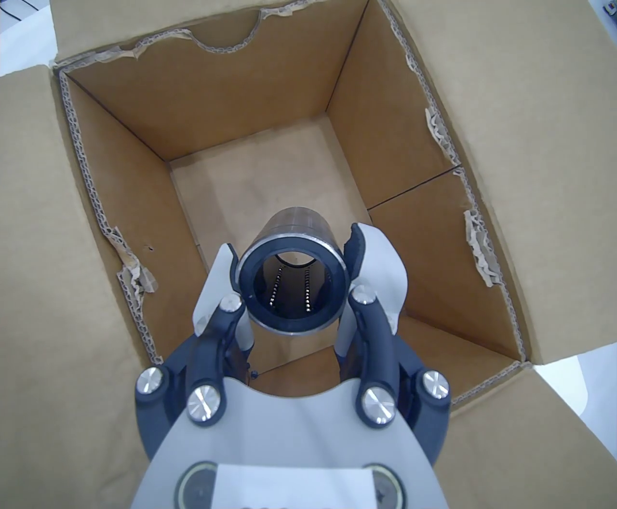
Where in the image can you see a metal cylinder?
(293, 284)

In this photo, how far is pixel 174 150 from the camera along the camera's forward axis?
0.26 meters

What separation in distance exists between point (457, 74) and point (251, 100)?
0.587 feet

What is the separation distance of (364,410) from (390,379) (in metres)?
0.01

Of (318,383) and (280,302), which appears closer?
(280,302)

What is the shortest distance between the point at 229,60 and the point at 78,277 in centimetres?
18.5

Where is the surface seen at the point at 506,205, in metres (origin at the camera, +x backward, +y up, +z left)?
(-0.144, 0.029, -0.137)

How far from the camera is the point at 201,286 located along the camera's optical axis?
24.2cm

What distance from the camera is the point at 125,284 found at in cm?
13.1

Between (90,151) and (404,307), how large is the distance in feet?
1.13

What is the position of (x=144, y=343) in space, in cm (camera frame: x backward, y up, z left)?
(-12.9, -5.4, 8.8)

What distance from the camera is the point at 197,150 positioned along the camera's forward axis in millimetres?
278

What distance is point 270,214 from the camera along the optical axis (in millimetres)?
290

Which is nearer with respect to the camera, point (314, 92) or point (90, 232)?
point (90, 232)

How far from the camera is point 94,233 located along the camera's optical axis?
0.12 metres

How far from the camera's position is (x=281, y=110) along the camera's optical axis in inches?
10.19

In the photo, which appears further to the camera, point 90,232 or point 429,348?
point 429,348

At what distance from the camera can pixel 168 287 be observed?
17.2 cm
